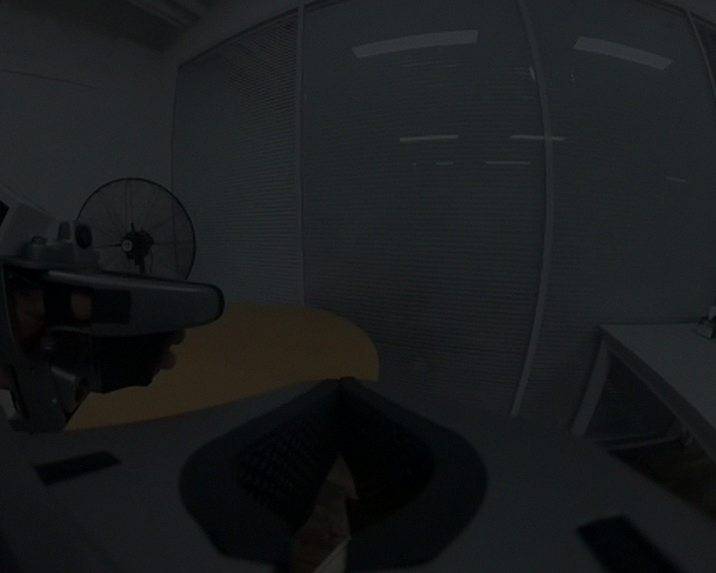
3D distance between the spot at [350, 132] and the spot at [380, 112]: 162 mm
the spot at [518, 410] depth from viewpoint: 1101 mm
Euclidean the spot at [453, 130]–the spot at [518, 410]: 1321 mm
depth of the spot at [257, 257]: 1335 mm
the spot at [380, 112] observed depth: 960 mm
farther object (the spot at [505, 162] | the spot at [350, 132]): The spot at [350, 132]
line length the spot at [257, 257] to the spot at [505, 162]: 1291 mm
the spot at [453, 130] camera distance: 901 mm
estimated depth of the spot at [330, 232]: 1170 mm
